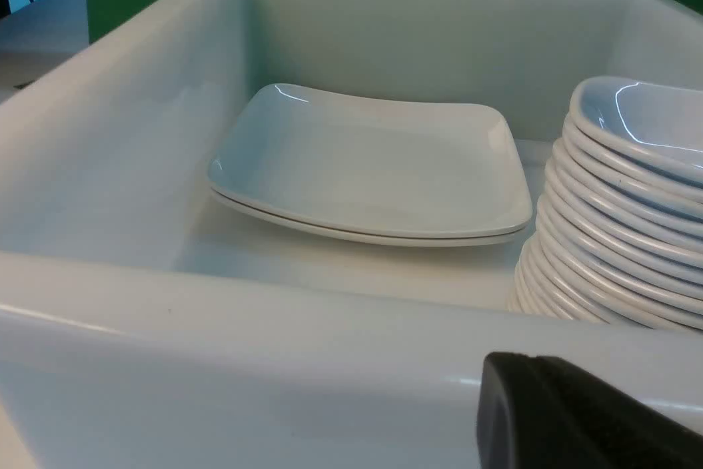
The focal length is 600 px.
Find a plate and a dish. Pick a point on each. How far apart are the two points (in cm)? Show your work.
Plate: at (344, 163), depth ≈ 48.3 cm
Dish: at (658, 123), depth ≈ 28.8 cm
Offset across the image ≈ 13.6 cm
Depth offset = 48.3 − 28.8 = 19.5 cm
Distance = √(offset across the image² + depth offset²) = √(13.6² + 19.5²) = 23.8 cm
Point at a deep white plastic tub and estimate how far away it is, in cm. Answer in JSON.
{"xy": [198, 337], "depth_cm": 14.3}
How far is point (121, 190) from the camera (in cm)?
31.1
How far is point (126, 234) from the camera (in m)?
0.32
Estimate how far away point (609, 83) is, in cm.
28.8
